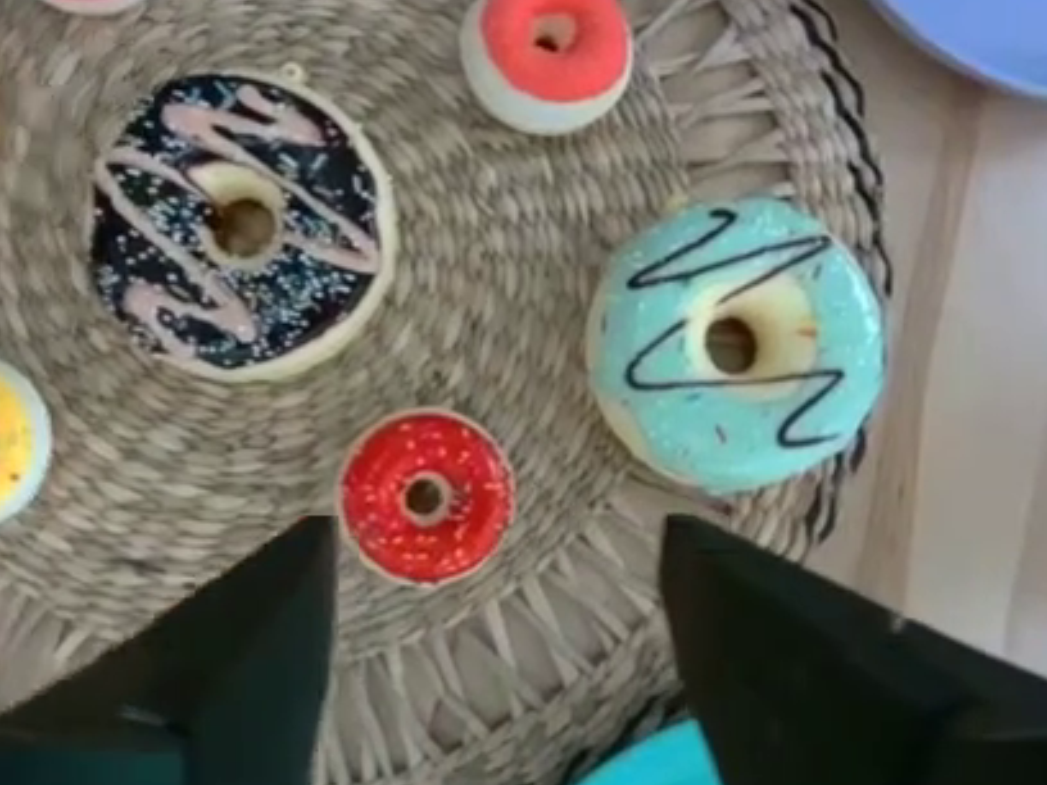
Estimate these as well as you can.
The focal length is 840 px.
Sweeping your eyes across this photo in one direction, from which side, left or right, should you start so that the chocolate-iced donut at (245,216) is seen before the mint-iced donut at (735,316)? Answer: left
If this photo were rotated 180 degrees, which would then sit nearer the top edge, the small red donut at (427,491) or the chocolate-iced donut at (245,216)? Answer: the small red donut
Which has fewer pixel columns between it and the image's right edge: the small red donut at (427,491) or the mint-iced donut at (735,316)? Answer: the mint-iced donut
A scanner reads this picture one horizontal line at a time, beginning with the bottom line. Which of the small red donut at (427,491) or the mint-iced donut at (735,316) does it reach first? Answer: the small red donut
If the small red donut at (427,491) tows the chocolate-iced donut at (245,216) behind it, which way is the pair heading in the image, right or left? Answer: right
